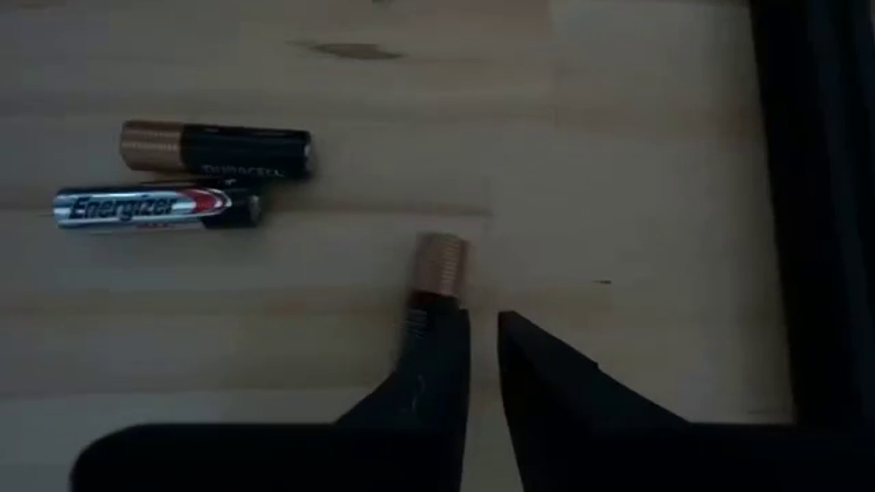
To center the gripper on the dark battery at (166, 148), go left or right? Left.
Looking at the image, does the small battery at (205, 204) sit to the right of the end effector? Reply YES or NO. NO.
The small battery at (205, 204) — how far ahead of the fingertips along the approach axis? Round it. Spell it out. Two centimetres.
Would the gripper still be short of the dark battery at (166, 148) after advancing 1.2 centimetres in the direction it points? Reply YES or NO. YES.
